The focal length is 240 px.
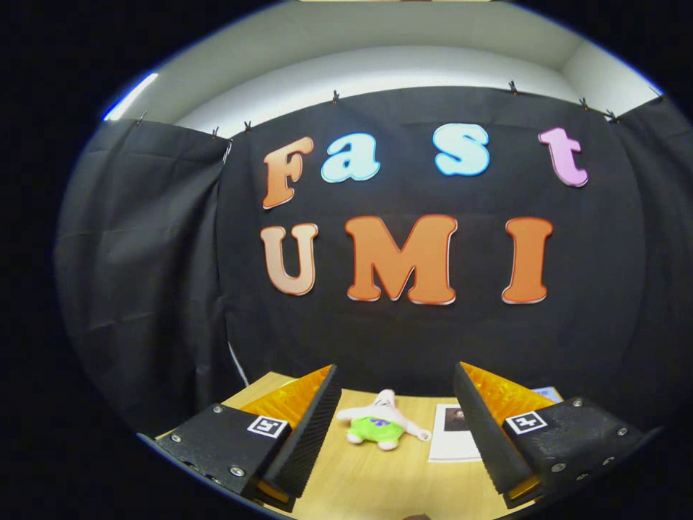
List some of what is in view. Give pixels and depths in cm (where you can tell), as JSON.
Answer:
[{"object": "wooden bench", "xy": [376, 484]}, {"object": "printed sheet", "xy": [452, 433], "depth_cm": 38.6}, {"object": "black cloth wall", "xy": [144, 274]}, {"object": "square black-and-white marker tag", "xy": [267, 426]}, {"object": "small white-and-green plush toy", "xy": [379, 422], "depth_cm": 42.6}]

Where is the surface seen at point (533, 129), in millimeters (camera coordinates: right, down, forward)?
(672, -610, 561)

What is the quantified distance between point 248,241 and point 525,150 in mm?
1231

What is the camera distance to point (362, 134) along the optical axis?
83.7cm

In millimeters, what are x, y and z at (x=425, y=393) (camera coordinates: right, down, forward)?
(260, 560, 694)

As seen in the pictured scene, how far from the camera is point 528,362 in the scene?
556mm

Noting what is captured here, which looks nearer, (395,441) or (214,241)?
(395,441)

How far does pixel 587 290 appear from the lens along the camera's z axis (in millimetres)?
479

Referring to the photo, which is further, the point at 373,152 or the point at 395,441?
the point at 373,152

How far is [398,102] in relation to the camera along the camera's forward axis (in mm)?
775

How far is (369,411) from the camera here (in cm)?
46.1

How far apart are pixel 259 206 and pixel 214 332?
28.26 inches

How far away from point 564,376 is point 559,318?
0.292 metres

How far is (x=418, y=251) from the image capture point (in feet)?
2.405

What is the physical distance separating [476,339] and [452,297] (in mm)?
184

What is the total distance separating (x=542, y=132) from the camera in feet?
1.786

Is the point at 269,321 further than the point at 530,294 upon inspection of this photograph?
Yes

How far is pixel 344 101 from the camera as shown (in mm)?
875
